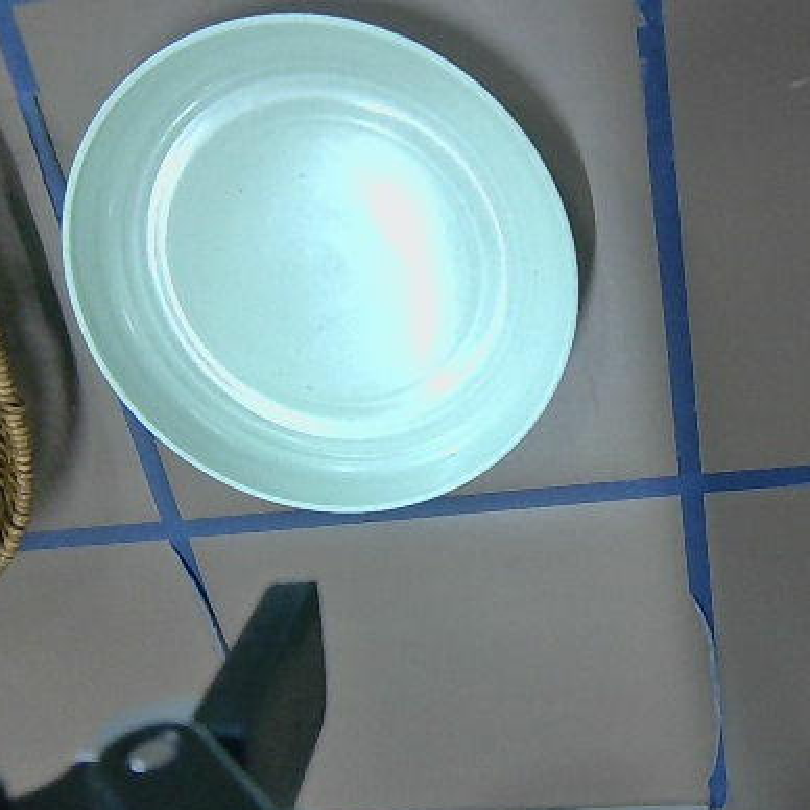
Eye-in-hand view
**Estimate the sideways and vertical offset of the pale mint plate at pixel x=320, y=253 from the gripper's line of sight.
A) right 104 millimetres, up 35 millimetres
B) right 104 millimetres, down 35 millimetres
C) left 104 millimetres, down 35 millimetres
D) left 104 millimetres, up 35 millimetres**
D)

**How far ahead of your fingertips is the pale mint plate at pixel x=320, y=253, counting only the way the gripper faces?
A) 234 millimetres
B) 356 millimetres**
A)

